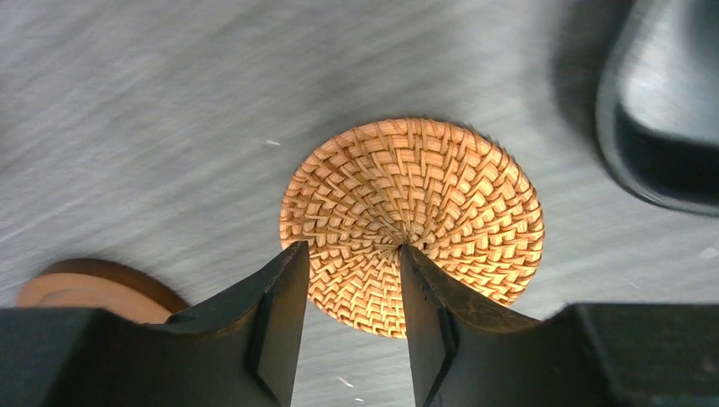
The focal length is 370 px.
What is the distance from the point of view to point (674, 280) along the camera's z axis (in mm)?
148

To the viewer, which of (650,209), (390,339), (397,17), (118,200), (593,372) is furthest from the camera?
(390,339)

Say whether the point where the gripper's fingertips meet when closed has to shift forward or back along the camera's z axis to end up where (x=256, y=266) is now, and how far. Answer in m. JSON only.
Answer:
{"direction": "forward", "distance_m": 0.024}

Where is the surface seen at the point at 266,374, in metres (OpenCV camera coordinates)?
(-0.021, 0.038, 0.082)

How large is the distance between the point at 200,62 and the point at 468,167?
0.336 feet

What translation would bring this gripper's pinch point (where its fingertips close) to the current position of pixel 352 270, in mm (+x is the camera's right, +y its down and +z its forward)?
(-1, 10, 10)

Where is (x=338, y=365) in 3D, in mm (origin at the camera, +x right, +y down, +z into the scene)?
(-11, 88, 202)

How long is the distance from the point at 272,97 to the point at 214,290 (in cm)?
10.7

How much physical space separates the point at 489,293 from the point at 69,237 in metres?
0.20

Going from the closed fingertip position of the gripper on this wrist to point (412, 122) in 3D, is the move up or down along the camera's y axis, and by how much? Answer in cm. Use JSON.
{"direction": "up", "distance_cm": 4.7}

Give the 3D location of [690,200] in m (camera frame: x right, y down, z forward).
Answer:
(0.100, -0.002, 0.110)

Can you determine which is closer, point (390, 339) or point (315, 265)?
point (315, 265)

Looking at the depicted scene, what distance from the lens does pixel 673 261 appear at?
144mm

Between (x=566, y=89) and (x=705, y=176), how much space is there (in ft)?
0.17

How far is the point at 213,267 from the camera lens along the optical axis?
0.18 m

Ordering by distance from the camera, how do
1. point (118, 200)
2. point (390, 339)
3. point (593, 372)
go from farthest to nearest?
point (390, 339)
point (118, 200)
point (593, 372)

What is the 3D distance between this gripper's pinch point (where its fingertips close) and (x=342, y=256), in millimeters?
9

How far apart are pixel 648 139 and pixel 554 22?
0.165 ft

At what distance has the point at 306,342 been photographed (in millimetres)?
196

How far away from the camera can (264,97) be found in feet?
0.43

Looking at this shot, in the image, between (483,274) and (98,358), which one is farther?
(483,274)

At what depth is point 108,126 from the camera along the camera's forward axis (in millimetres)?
146

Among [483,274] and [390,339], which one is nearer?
[483,274]

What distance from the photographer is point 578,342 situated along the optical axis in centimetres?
3.3

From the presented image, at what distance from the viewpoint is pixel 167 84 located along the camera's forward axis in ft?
0.44

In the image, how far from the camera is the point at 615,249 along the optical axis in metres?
0.14

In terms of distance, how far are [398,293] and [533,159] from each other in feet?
0.26
